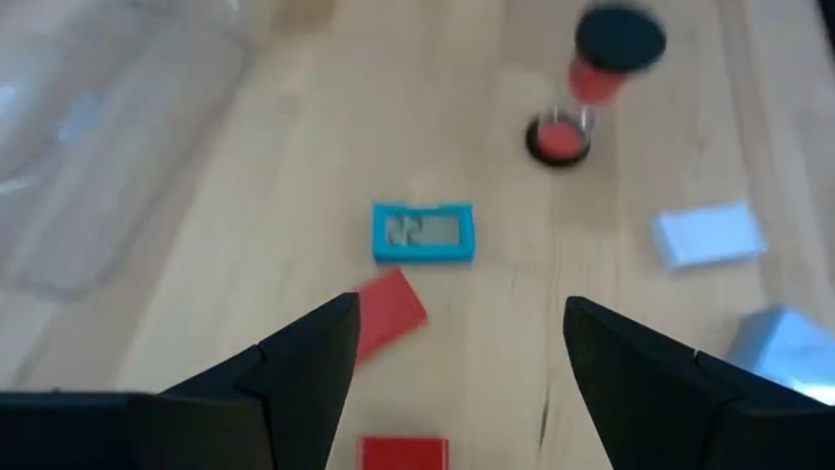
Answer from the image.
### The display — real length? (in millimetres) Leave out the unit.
62

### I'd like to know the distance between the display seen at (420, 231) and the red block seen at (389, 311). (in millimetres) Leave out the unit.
54

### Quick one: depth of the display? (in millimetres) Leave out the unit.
263

